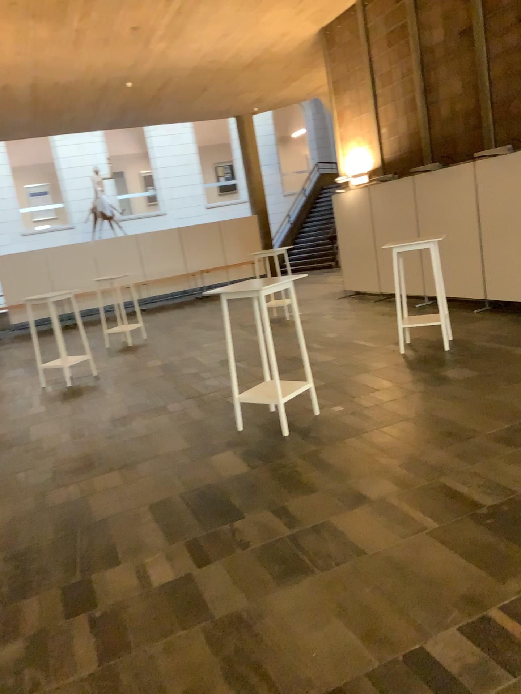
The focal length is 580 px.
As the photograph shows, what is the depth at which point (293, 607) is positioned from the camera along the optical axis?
244cm

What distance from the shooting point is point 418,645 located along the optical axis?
2123 millimetres

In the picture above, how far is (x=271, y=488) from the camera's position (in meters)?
3.59

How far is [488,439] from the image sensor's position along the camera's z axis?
3736 millimetres

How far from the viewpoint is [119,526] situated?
3420mm

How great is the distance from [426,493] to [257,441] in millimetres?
1521

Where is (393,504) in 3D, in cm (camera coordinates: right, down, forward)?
(73, 90, 314)

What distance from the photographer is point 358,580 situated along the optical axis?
2547 mm

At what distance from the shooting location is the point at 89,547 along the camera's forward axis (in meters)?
3.23

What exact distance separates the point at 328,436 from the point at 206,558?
158 centimetres

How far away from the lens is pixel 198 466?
411cm

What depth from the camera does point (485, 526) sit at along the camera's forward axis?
2.78 m

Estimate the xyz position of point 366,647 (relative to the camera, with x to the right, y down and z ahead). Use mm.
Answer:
(399, 1149, 2150)

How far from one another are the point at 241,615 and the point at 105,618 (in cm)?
63

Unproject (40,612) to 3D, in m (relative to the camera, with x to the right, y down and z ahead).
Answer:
(-1.03, 1.29, 2.73)

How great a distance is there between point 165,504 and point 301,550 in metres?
1.09

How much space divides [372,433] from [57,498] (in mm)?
2241
